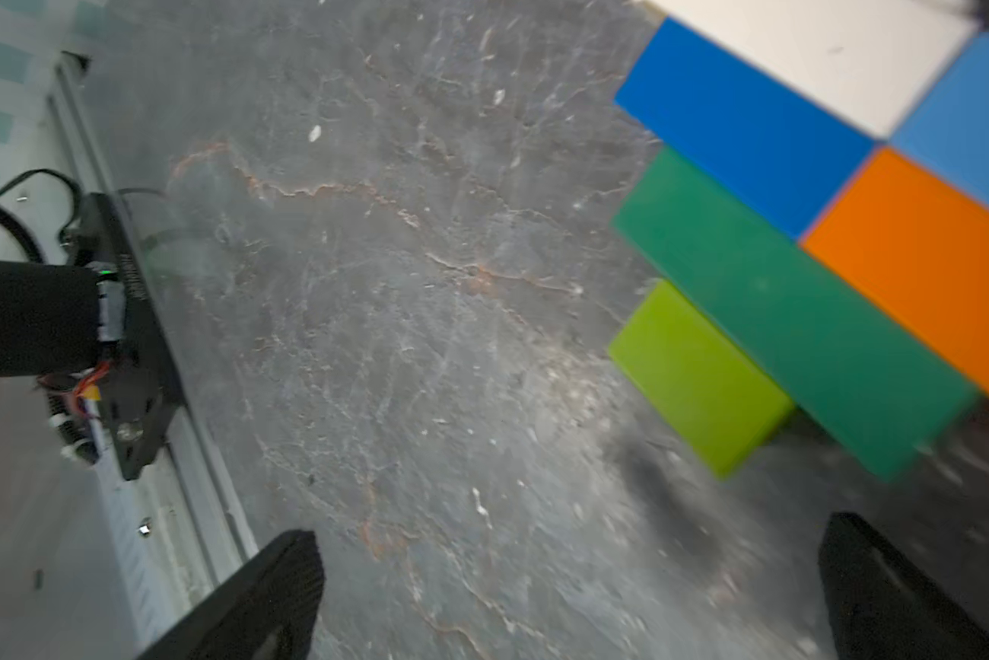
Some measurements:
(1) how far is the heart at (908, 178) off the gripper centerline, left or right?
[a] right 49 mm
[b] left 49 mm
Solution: [a] right 49 mm
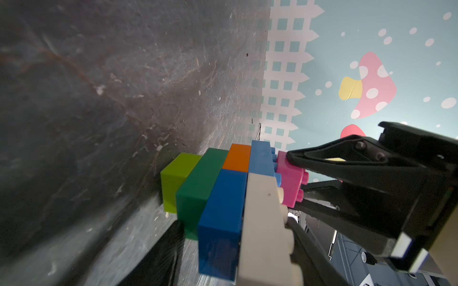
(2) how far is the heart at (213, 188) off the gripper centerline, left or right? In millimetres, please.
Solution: left 12 mm
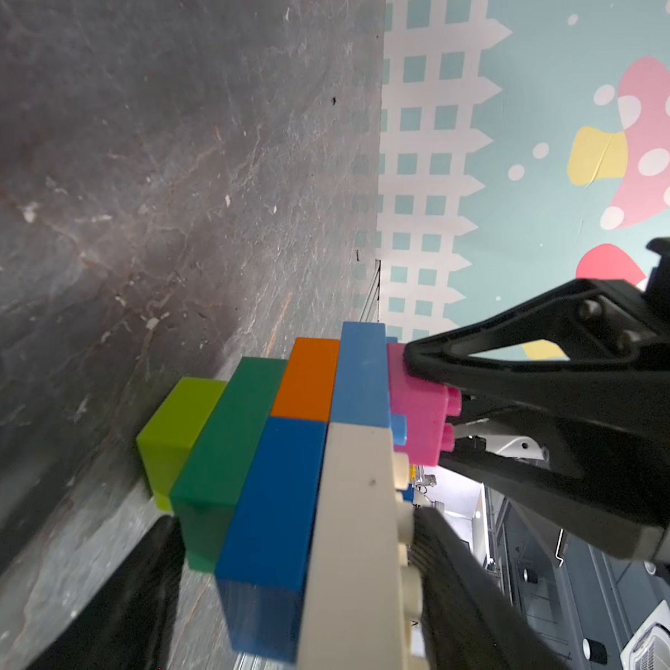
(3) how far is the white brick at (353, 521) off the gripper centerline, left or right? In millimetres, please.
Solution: right 14 mm
